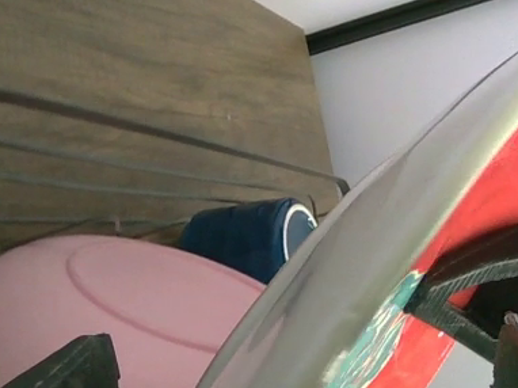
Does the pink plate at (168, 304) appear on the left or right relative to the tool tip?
left
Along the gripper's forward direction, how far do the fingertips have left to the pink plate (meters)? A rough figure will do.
0.12
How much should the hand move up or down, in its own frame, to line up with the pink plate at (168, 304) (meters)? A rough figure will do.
down: 0.08
